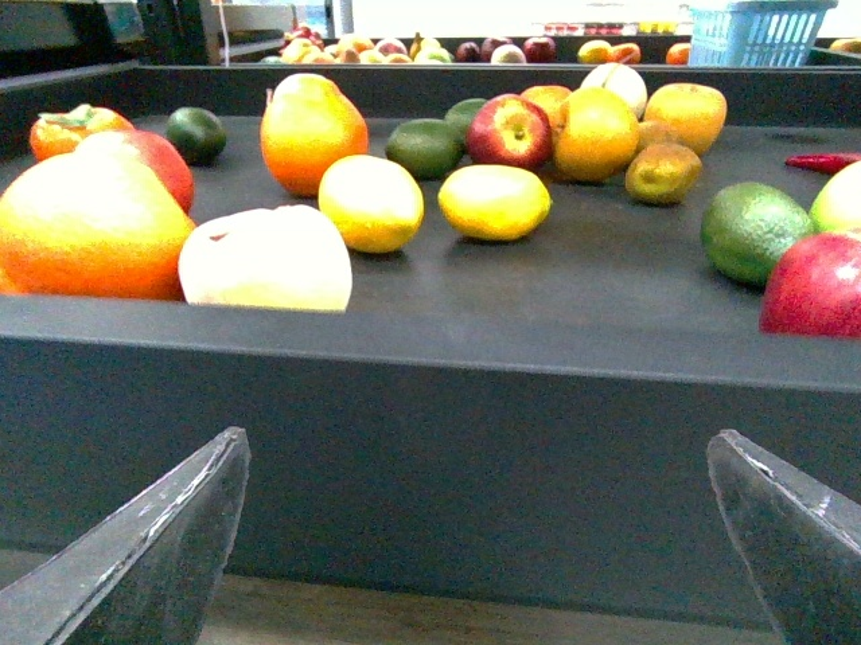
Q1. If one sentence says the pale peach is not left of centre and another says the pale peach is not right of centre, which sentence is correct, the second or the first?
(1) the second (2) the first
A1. (1) the second

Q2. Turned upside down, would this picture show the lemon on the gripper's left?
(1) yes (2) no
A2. (2) no

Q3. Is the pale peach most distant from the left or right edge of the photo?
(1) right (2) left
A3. (1) right

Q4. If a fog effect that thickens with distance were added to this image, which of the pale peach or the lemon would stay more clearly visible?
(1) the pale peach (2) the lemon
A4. (1) the pale peach

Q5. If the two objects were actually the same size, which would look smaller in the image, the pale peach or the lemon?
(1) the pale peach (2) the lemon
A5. (2) the lemon

